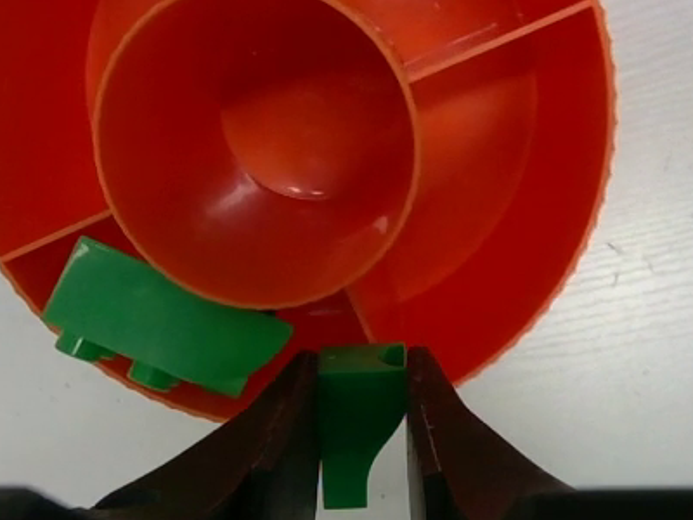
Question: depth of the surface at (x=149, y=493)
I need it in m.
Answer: Approximately 0.075 m

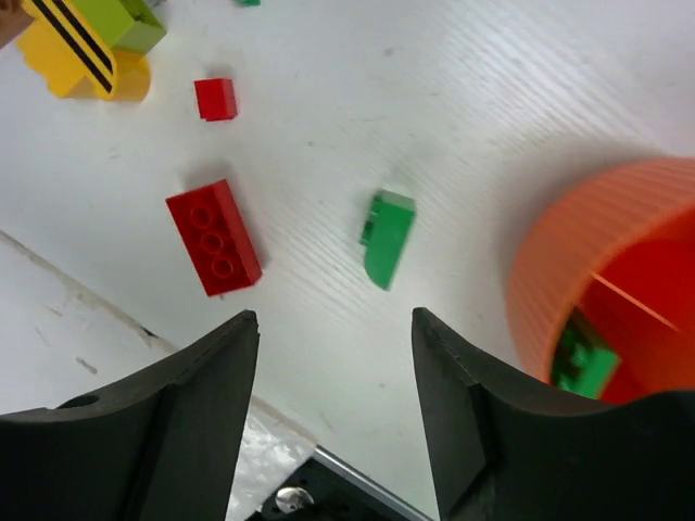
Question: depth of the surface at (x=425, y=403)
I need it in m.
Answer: Approximately 0.126 m

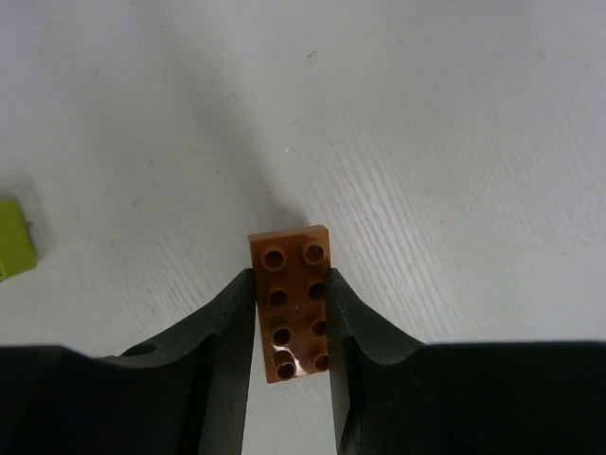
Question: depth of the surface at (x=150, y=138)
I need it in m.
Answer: Approximately 0.165 m

